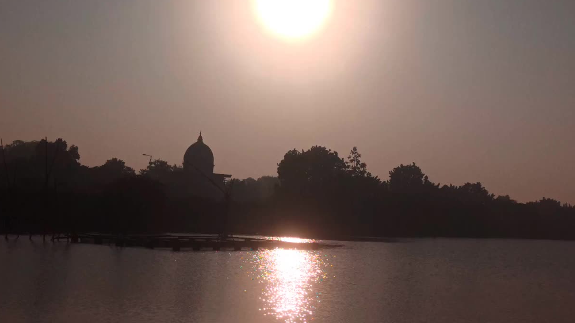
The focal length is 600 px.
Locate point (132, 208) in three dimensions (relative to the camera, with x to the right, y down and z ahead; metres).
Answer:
(-20.27, 6.18, 78.45)

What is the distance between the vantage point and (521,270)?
4941 centimetres

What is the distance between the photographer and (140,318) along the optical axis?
67.7 feet

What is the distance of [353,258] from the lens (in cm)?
5215

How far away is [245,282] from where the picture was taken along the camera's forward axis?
32705 millimetres

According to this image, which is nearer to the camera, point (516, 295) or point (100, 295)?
point (100, 295)

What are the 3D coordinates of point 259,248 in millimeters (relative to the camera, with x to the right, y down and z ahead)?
(-2961, 9140, 63068)

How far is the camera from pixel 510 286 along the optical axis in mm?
36733

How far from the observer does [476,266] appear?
50033 mm

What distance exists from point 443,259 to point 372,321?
1409 inches

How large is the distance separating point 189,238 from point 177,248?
30.6 ft

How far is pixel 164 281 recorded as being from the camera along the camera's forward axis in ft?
103

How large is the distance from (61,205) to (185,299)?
2260 inches

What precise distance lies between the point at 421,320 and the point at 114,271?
1936 centimetres

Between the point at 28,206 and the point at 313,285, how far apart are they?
52890 millimetres

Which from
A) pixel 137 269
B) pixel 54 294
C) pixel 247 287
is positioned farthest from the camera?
pixel 137 269

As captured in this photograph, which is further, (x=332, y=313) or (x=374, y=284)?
(x=374, y=284)

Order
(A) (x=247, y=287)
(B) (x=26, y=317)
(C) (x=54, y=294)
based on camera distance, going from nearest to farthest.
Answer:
(B) (x=26, y=317), (C) (x=54, y=294), (A) (x=247, y=287)

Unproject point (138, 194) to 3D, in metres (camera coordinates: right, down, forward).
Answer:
(-19.50, 4.38, 78.62)

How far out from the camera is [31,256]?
139ft

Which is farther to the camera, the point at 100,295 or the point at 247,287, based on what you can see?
the point at 247,287

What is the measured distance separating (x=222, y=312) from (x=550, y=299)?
18937 mm

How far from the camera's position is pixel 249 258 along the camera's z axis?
48.9 m
